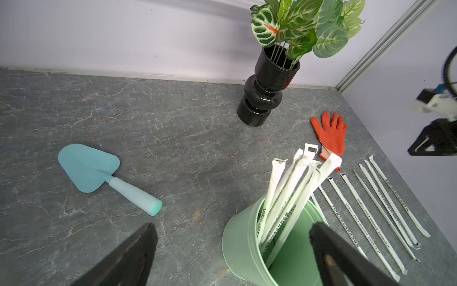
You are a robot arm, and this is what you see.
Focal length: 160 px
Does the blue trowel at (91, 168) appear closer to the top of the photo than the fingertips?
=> yes
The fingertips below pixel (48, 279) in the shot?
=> no
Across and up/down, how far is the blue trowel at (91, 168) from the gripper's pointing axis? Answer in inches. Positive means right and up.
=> (-10.1, -3.4)
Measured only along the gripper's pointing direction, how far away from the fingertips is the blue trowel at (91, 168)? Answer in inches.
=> 7.1
